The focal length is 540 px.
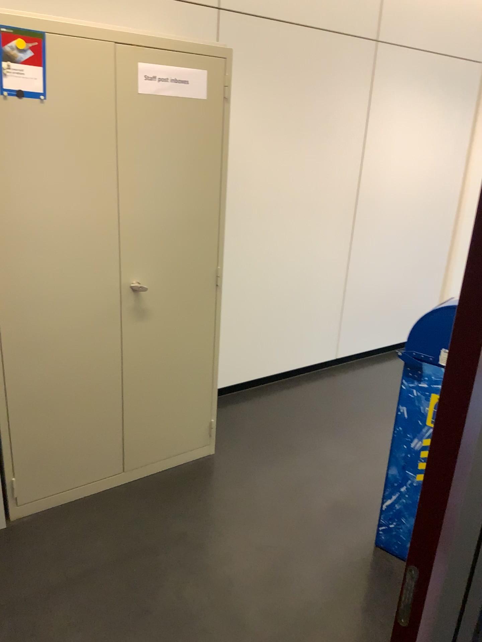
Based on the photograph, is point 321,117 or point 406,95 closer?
point 321,117

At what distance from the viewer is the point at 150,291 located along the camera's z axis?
2.26m

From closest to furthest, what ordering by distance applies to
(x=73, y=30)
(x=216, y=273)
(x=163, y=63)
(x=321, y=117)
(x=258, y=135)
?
1. (x=73, y=30)
2. (x=163, y=63)
3. (x=216, y=273)
4. (x=258, y=135)
5. (x=321, y=117)

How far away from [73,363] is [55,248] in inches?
19.0

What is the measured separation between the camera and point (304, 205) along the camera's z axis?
3.26m

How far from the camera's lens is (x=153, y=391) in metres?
2.43

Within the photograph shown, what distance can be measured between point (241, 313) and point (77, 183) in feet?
4.84

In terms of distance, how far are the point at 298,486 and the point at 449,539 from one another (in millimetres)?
1654

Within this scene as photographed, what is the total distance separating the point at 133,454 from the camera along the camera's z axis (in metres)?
2.48

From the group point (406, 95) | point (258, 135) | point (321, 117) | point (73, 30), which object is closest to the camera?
point (73, 30)

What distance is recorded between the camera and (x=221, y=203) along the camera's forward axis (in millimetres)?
2330

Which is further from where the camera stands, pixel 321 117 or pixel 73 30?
pixel 321 117

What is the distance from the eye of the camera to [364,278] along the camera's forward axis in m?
3.77

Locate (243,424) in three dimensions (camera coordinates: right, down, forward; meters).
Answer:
(0.02, 0.63, 3.06)

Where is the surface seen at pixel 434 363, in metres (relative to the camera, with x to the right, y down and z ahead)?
(0.70, 0.18, 1.92)

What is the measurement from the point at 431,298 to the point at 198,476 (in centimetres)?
262

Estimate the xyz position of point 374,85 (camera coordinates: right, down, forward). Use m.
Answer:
(0.82, -1.40, 3.27)

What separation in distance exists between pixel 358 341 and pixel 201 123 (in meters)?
2.29

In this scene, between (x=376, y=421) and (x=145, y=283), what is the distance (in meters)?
1.73

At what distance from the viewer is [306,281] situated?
11.4 feet

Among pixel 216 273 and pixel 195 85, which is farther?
pixel 216 273

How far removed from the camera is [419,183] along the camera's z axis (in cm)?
380

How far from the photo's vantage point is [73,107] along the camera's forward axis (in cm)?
187
